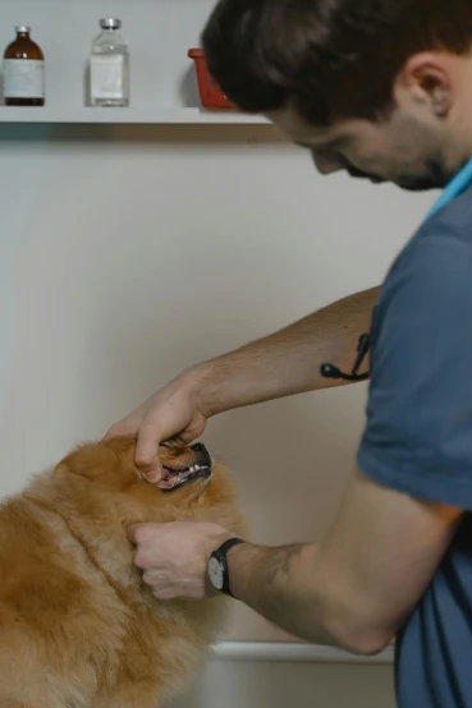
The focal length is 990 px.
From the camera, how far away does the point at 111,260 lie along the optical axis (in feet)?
6.26

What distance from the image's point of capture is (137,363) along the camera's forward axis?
1.92 m

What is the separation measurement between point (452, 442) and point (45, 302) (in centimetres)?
132

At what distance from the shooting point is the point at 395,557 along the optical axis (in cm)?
79

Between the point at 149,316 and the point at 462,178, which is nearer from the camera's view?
the point at 462,178

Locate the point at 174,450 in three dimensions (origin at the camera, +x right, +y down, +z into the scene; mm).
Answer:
(-88, 139, 1429)

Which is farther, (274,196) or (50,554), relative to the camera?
(274,196)

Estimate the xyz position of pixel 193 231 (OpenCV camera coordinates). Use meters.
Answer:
(-0.08, -0.23, 1.89)

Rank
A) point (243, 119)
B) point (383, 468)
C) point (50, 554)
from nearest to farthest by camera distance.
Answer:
point (383, 468) < point (50, 554) < point (243, 119)

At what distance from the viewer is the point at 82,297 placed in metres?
1.91

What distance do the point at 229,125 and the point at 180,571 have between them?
996 millimetres

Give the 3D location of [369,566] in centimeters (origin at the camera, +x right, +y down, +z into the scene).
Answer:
(11, 17, 80)

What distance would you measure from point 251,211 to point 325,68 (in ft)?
3.66

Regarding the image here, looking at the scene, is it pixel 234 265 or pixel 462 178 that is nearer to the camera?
pixel 462 178

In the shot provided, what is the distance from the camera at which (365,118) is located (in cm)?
81

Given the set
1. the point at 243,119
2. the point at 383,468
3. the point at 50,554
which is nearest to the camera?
the point at 383,468

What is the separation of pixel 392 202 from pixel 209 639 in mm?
888

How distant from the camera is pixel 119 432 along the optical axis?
1.45 meters

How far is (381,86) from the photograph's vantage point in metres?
0.78

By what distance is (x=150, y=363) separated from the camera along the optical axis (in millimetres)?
1920

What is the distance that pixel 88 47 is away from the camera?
184cm

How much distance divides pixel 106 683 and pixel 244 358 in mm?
484

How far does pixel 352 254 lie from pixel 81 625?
900mm
